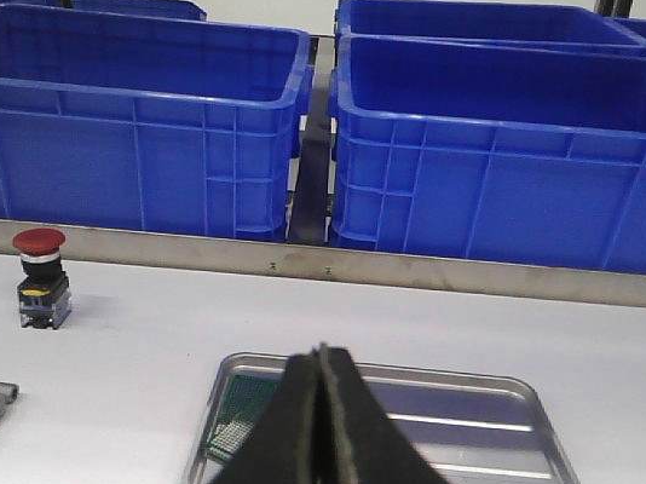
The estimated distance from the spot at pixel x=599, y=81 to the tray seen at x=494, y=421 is 56.8 cm.
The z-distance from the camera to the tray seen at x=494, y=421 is 43.0 cm.
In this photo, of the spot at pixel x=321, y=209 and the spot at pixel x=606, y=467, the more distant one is the spot at pixel x=321, y=209.
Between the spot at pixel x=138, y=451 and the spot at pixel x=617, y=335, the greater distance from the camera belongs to the spot at pixel x=617, y=335.
